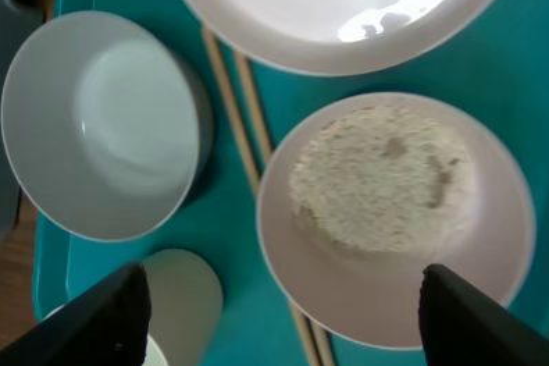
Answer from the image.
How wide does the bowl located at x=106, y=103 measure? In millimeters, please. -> 116 mm
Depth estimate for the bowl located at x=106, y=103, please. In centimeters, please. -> 27.8 cm
